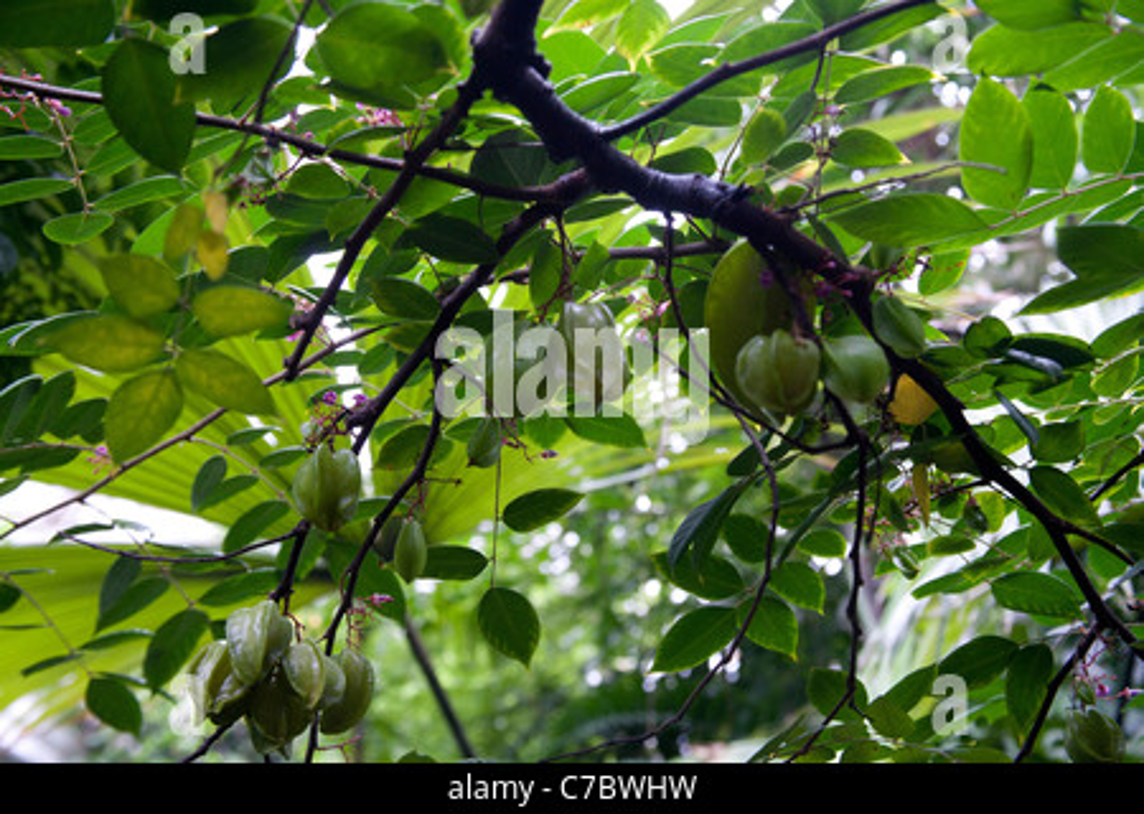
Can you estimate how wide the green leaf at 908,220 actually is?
A gripper closing on the green leaf at 908,220 needs an opening of about 3.3 centimetres.
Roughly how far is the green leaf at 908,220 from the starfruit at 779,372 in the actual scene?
In the real scene, the green leaf at 908,220 and the starfruit at 779,372 are separated by 14.9 centimetres, point to point.
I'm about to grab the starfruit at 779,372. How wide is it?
The real-world width of the starfruit at 779,372 is close to 4.7 centimetres.
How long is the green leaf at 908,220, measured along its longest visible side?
Based on the photo, the length of the green leaf at 908,220 is estimated at 9.3 centimetres.
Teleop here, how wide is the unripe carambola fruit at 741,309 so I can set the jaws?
To fit around the unripe carambola fruit at 741,309, the fingers should spread 5.3 centimetres.
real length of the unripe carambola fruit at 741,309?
The actual length of the unripe carambola fruit at 741,309 is close to 8.7 centimetres.
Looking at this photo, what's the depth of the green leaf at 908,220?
The green leaf at 908,220 lies at roughly 79.5 centimetres from the camera.
